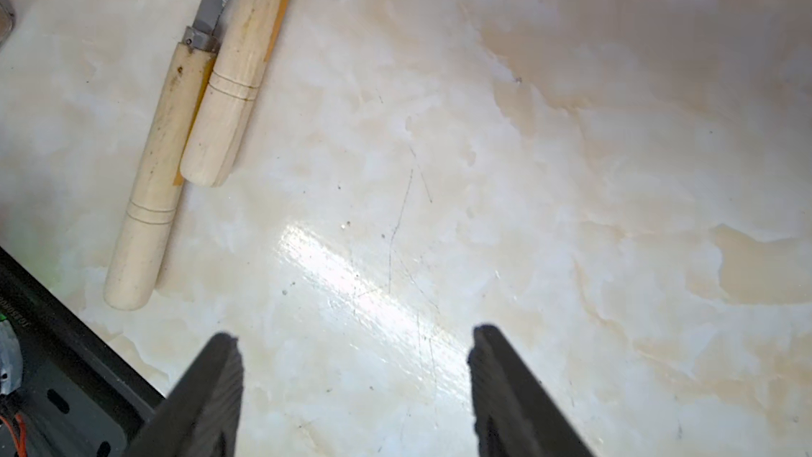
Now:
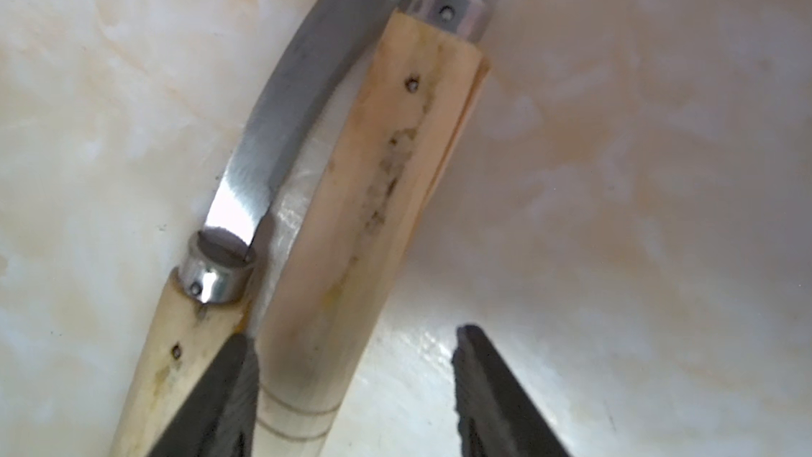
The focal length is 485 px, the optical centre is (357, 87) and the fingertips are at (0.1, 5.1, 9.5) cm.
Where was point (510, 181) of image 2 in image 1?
out of view
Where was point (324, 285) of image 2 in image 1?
[241, 22]
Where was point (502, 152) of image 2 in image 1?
out of view
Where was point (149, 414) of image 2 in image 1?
[168, 100]
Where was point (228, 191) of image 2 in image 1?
[204, 6]
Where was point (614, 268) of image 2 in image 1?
[376, 25]
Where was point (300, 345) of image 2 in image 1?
[230, 50]
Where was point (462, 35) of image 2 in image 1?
out of view
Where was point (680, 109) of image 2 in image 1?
out of view
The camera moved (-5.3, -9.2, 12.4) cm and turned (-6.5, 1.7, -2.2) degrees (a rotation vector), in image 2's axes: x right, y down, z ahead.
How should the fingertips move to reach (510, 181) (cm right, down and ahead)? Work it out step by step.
Match in image 1: out of view, so can't triangulate
Depth by eye ≈ 10.8 cm
Right of the camera ≈ 3.4 cm
Down from the camera ≈ 1.9 cm
Offset = (right, down, depth) − fingertips = (3.4, 1.9, 10.8) − (0.1, 5.1, 9.5) = (3.3, -3.2, 1.3) cm
If I closed now, would that point be between the fingertips? no
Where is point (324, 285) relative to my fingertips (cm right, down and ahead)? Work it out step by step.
Match in image 1: (241, 22)
Lens distortion: small
With the camera's turn undone = (241, 22) rotated by (6.5, -1.7, 2.2) degrees = (227, -41)
Shift in y = -41 − 285 = -326 px
Pixels from centre = -41 − 87 = -128 px
Depth = (focal length × move down − pixels from centre × move ahead) / shift = (485 × (-9.2) − (-128) × 12.4) / (-326) = (-4462 − (-1587.2)) / (-326) = -2874.8 / (-326) = 8.8 cm
Right of the camera ≈ -0.6 cm
Down from the camera ≈ 3.3 cm
Offset = (right, down, depth) − fingertips = (-0.6, 3.3, 8.8) − (0.1, 5.1, 9.5) = (-0.7, -1.8, -0.7) cm
If I closed now, would that point be between the fingertips? no
